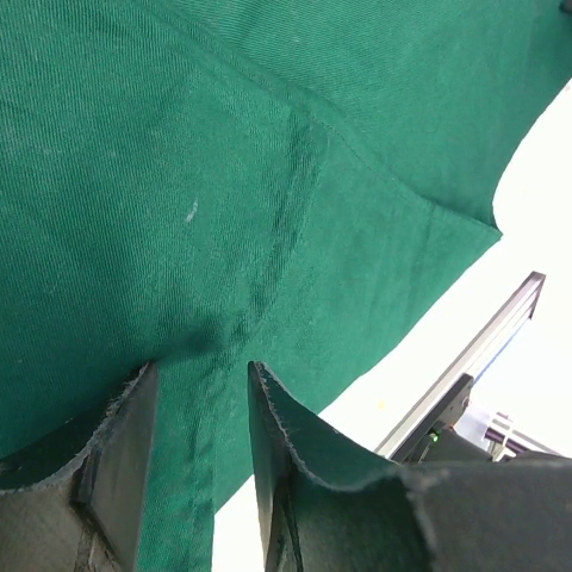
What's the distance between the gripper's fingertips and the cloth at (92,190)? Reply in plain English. Distance is 0.063 meters.
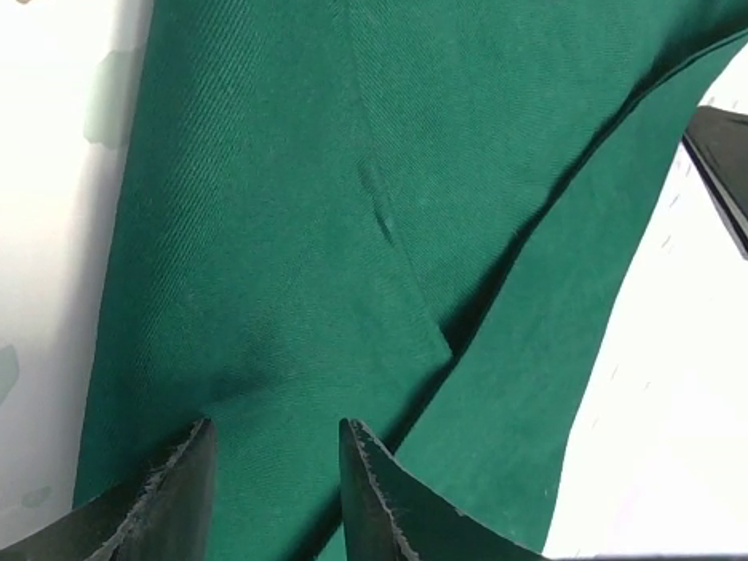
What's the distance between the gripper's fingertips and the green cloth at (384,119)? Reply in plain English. Distance is 0.078 meters.
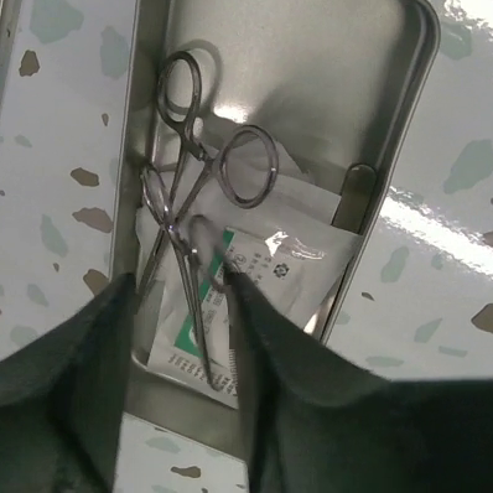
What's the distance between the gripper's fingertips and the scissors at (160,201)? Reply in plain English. Distance is 0.049 meters.
